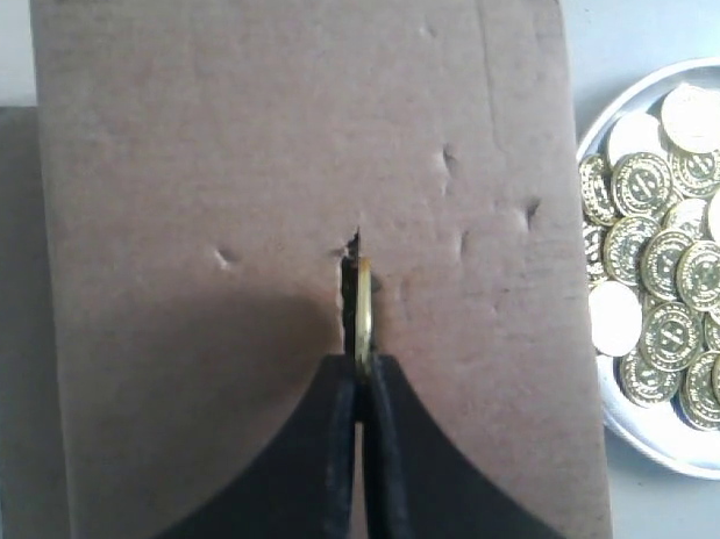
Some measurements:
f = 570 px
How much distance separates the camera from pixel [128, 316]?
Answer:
Approx. 0.130 metres.
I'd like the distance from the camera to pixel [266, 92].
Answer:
Approx. 0.136 metres.
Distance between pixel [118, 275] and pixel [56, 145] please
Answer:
Approx. 0.032 metres.
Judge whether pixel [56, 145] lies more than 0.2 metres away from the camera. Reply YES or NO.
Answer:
NO.
